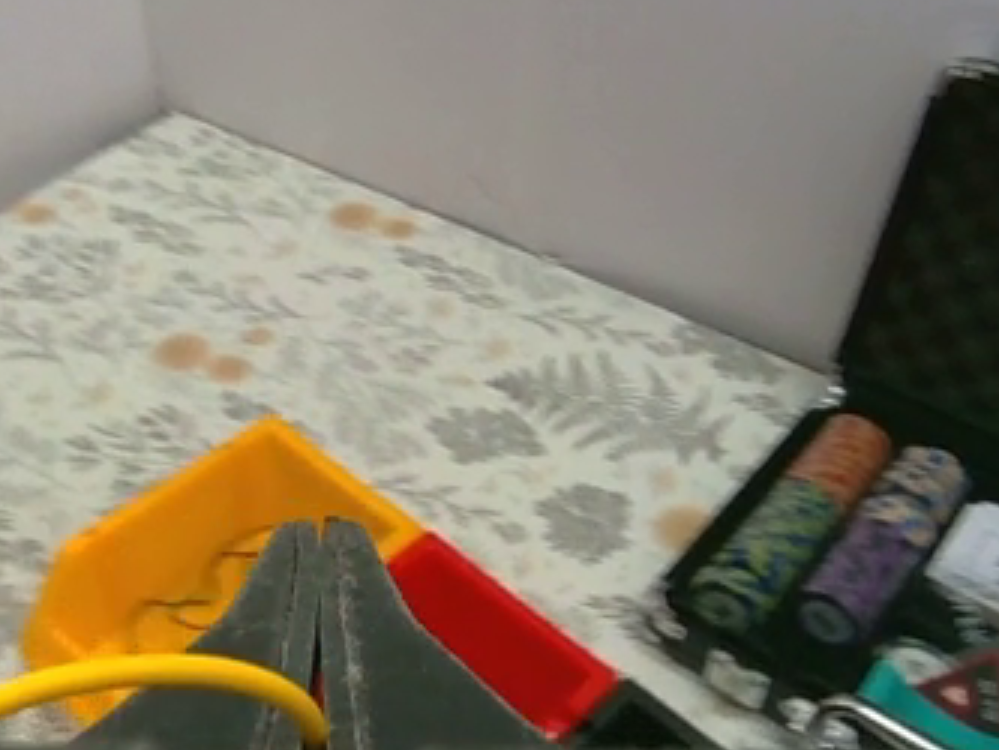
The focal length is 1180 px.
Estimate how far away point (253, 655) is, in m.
0.098
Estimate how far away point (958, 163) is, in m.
0.612
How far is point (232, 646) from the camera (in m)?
0.101
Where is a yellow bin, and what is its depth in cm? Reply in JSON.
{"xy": [160, 565], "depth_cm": 63.5}
